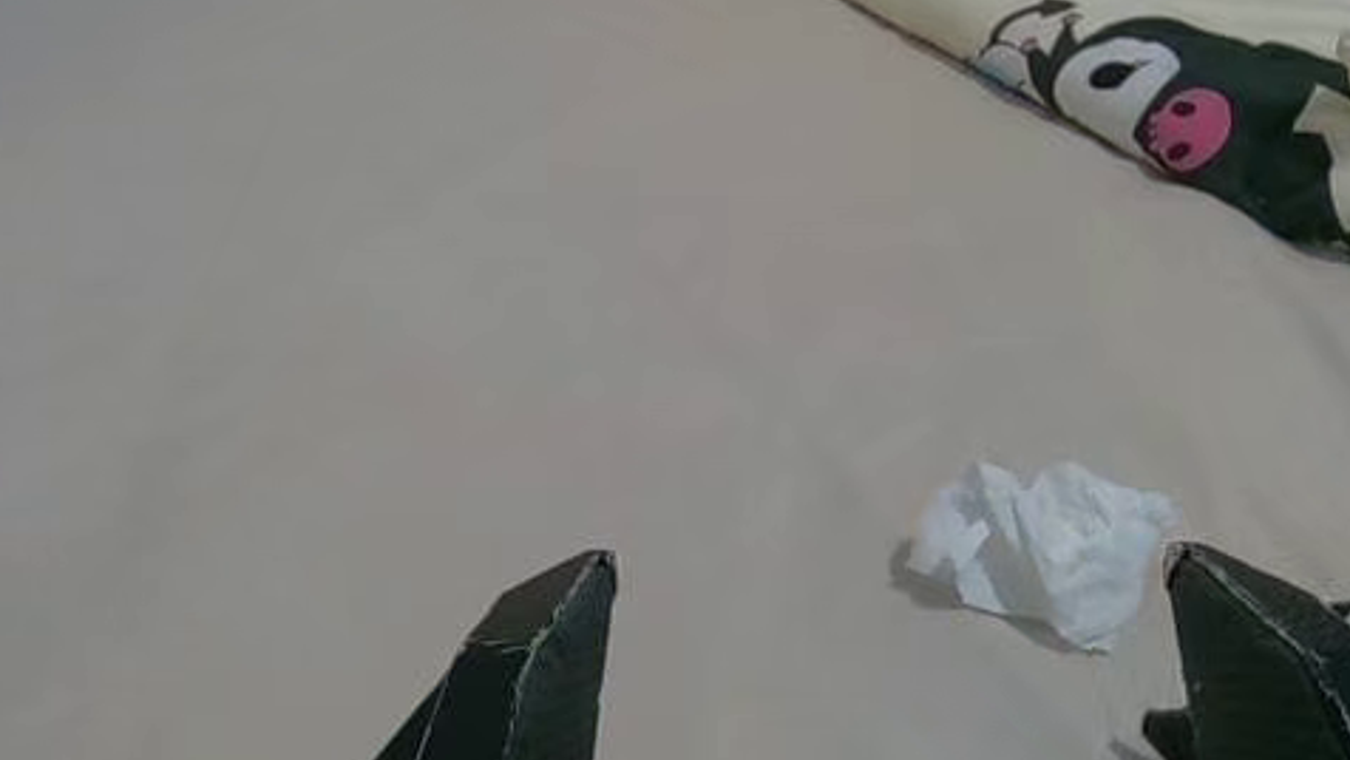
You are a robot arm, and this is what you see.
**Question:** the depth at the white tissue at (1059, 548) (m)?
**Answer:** Roughly 0.289 m from the viewpoint.

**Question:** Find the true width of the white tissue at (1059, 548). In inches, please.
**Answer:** Somewhere near 2.2 in.

